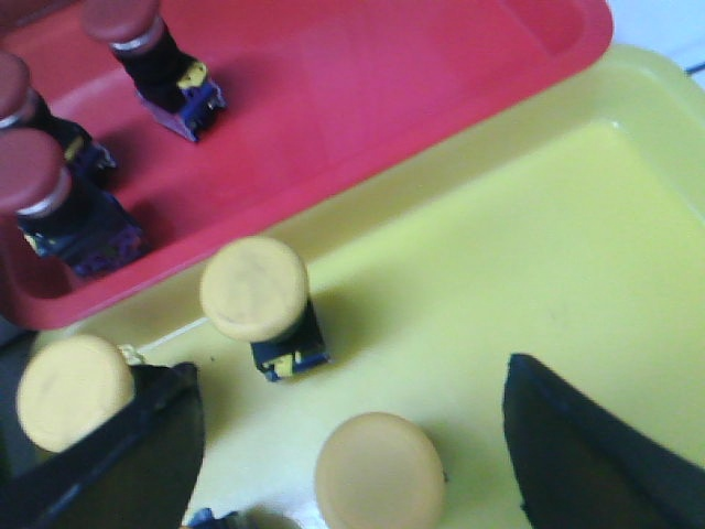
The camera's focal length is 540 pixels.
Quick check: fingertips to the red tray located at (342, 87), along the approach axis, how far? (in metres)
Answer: Roughly 0.230 m.
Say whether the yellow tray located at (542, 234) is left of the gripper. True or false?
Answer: False.
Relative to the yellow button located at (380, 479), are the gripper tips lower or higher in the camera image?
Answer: Higher.
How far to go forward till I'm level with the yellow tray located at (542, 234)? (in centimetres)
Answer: Roughly 15.3 cm.
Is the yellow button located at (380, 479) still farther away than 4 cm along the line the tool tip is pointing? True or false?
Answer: False.
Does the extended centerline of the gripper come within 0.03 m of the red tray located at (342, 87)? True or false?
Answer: False.
